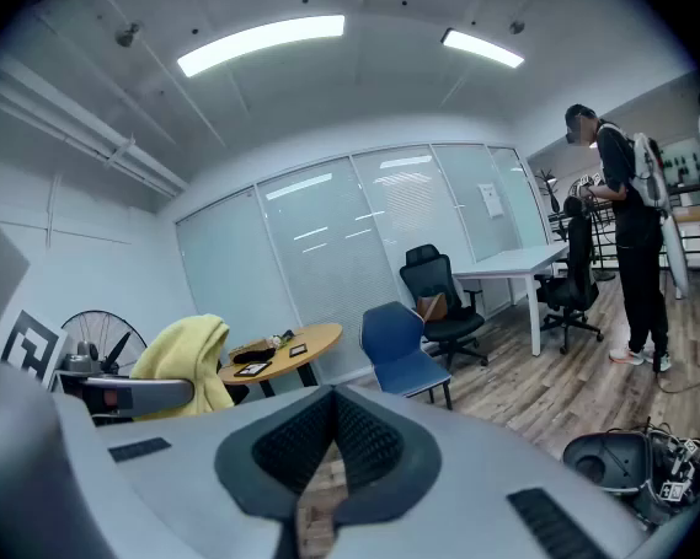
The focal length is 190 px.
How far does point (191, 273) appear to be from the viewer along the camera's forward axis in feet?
5.114

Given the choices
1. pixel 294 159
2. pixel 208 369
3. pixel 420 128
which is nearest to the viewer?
pixel 208 369

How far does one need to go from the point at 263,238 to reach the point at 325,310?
3.012 ft

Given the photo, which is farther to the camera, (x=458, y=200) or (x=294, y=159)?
(x=458, y=200)

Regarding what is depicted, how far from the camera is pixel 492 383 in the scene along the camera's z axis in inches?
41.25

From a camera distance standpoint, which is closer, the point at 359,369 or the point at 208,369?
the point at 208,369

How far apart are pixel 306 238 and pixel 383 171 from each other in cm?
110.1

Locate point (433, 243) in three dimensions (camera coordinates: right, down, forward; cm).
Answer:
(90.1, -38.8, 191.9)

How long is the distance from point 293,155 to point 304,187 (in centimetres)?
42.0

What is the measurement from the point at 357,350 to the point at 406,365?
2.680 ft

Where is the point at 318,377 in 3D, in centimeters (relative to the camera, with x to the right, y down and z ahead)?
(-32.2, 101.5, 175.0)

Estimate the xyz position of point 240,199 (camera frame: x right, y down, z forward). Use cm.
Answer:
(-110.0, -83.1, 164.5)

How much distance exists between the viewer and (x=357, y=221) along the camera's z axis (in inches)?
71.00

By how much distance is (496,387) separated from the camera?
0.998 meters

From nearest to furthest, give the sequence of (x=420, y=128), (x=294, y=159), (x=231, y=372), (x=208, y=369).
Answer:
(x=208, y=369) < (x=231, y=372) < (x=294, y=159) < (x=420, y=128)

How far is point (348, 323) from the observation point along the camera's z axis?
5.878 ft

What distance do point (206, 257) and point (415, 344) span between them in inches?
80.94

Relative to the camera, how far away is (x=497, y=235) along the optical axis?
6.751 ft

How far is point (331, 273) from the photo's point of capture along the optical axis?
1765 mm

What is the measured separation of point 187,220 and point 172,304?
0.927 metres

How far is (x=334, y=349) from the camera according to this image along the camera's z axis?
1774mm

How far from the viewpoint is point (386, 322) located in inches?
46.83
